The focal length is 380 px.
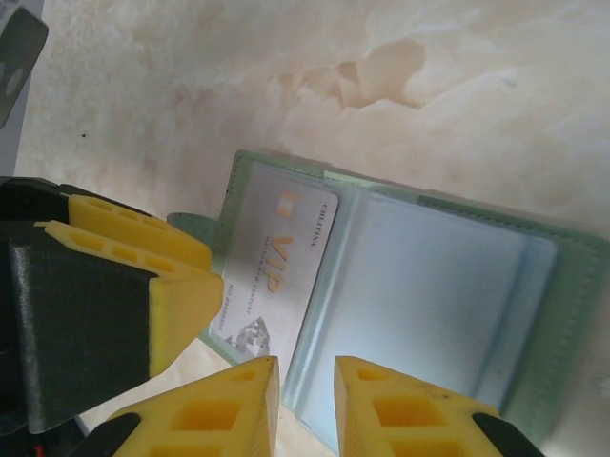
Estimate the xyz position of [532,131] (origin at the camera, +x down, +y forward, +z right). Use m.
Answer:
(-0.031, 0.115, 0.070)

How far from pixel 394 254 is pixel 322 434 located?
7.7cm

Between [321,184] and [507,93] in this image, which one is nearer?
[507,93]

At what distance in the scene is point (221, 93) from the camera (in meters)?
0.22

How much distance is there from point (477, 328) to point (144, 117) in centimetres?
25.8

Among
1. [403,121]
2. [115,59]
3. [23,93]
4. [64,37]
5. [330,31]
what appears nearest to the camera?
[403,121]

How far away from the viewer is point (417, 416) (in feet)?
0.23

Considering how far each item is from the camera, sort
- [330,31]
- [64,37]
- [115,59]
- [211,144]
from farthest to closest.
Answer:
1. [64,37]
2. [115,59]
3. [211,144]
4. [330,31]

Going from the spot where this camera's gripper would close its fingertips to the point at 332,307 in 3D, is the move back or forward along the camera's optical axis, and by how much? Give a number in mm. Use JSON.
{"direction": "forward", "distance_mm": 54}

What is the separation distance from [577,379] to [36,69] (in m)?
0.59

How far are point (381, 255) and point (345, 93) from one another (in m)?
0.07

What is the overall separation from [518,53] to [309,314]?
11.8 centimetres

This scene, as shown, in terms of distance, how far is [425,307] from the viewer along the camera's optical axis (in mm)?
124

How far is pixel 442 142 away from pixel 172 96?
0.626 ft

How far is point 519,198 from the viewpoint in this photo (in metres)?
0.12

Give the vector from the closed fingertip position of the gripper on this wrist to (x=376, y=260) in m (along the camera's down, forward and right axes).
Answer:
(-0.025, 0.043, 0.025)

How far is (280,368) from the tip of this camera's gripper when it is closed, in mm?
74

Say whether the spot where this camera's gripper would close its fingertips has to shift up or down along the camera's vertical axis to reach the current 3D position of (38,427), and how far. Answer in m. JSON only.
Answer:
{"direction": "down", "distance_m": 0.022}

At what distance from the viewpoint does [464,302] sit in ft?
0.38

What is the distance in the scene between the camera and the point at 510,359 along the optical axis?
0.11 meters

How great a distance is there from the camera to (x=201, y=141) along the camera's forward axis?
225 mm

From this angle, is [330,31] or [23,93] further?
[23,93]

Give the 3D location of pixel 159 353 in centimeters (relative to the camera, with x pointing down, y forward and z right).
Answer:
(3.9, 12.0, -4.7)

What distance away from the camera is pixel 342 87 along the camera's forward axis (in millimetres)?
162

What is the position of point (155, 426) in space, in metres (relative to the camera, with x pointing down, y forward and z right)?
(0.032, 0.060, -0.024)

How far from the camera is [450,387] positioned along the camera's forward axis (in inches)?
4.60

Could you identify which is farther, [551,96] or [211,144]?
[211,144]
